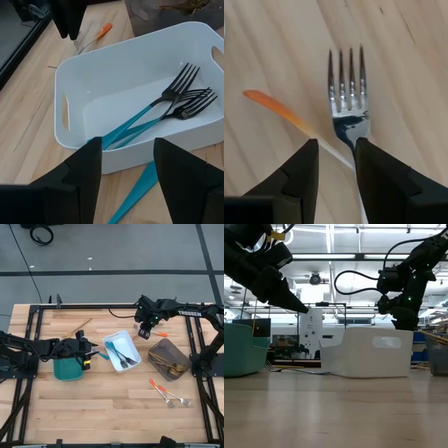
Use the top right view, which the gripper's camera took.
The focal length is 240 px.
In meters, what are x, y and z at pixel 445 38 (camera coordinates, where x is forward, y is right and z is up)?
(0.181, 0.082, 0.055)

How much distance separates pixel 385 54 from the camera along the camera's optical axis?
0.18 m

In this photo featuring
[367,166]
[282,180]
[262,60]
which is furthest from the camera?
[262,60]

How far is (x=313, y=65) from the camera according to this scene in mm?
172

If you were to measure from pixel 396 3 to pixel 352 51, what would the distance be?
0.162 ft

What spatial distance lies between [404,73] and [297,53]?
8.1 cm

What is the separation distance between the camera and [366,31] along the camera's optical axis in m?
0.17

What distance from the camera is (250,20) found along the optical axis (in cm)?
16.5

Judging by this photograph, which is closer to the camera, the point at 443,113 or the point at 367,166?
the point at 367,166

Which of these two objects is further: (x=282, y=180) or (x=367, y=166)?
(x=367, y=166)

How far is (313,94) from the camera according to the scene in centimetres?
17.2

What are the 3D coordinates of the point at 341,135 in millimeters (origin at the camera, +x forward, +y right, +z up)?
(163, 3, -16)

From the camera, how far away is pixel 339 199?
0.18 metres

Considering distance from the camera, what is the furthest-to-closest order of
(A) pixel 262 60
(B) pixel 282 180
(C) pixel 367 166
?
(A) pixel 262 60 > (C) pixel 367 166 > (B) pixel 282 180

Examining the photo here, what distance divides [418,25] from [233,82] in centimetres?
14.3

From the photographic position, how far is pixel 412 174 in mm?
74

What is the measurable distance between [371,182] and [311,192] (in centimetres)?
2.3

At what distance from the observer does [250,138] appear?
16.9 centimetres

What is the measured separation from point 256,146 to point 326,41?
9.3 cm

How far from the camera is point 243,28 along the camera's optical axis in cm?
16.5

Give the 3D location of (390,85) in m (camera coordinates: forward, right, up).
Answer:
(0.178, 0.040, 0.020)

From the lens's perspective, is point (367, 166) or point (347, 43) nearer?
point (367, 166)

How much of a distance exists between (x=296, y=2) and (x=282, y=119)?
0.281 ft
